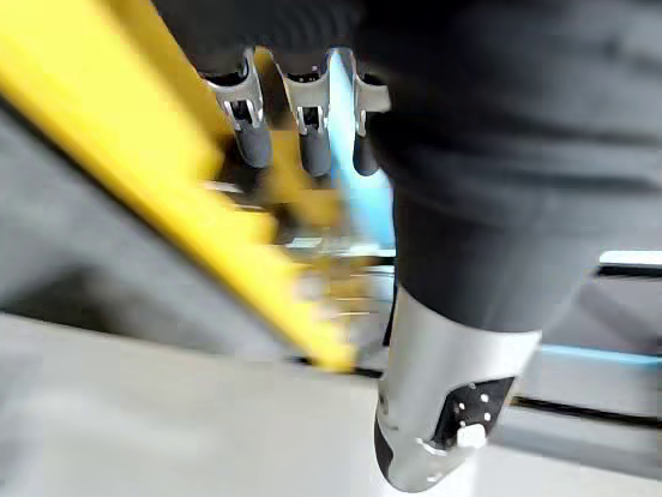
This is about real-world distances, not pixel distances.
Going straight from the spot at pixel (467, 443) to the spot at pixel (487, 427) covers 0.7 centimeters.
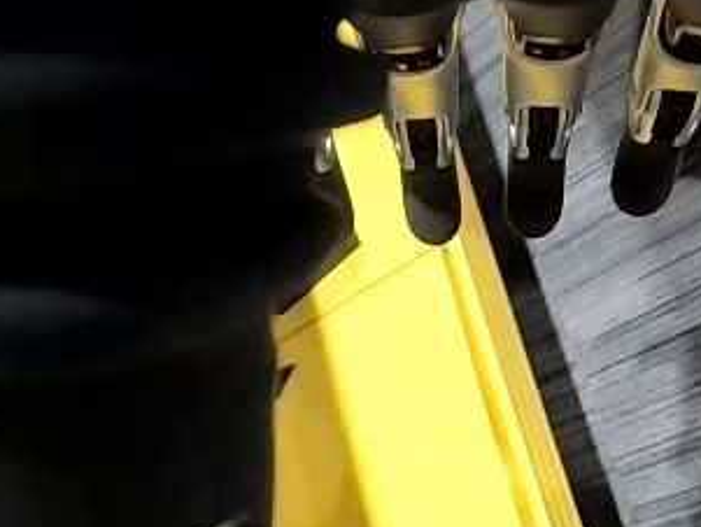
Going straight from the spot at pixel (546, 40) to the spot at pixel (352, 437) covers 42.5 centimeters.
